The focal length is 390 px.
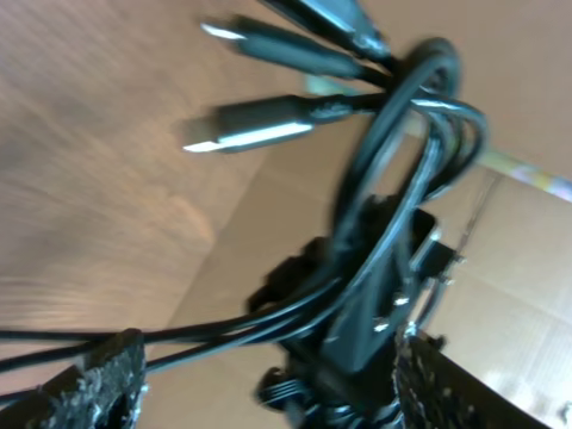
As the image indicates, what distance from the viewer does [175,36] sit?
1.474 ft

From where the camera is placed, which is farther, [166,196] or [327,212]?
[327,212]

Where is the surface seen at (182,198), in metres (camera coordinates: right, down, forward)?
(-0.169, -0.026, 0.631)

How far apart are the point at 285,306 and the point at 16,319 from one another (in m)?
0.40

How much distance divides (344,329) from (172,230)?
0.52 m

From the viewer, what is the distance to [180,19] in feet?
1.46

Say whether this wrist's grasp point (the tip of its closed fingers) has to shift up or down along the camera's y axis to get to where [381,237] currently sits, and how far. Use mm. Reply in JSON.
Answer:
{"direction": "up", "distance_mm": 24}

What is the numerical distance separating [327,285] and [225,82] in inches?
19.27

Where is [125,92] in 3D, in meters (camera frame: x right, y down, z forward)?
(-0.176, -0.134, 0.420)

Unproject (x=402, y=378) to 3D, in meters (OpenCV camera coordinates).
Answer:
(0.028, 0.040, 0.094)

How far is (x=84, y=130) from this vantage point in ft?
1.29

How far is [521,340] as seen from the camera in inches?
27.33

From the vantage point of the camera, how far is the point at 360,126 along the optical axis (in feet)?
2.80

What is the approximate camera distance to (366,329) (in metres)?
0.18

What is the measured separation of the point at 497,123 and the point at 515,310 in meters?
0.34

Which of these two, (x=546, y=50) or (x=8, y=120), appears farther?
(x=546, y=50)

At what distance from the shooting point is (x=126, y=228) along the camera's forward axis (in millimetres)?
532

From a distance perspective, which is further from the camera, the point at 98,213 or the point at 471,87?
the point at 471,87

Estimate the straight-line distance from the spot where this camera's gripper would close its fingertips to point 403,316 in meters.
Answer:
0.13

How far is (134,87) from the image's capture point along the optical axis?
0.43m

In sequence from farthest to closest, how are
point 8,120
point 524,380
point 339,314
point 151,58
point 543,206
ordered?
point 543,206
point 524,380
point 151,58
point 8,120
point 339,314

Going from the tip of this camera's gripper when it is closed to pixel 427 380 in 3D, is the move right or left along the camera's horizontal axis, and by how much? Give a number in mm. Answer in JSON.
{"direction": "right", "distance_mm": 32}

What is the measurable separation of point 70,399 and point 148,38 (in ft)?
1.41

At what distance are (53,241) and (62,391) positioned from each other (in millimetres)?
425

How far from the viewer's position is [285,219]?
32.53 inches

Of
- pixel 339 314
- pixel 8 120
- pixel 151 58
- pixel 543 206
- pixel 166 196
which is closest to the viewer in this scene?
pixel 339 314

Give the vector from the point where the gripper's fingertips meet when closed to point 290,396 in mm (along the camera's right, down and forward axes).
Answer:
(5, 76, 138)
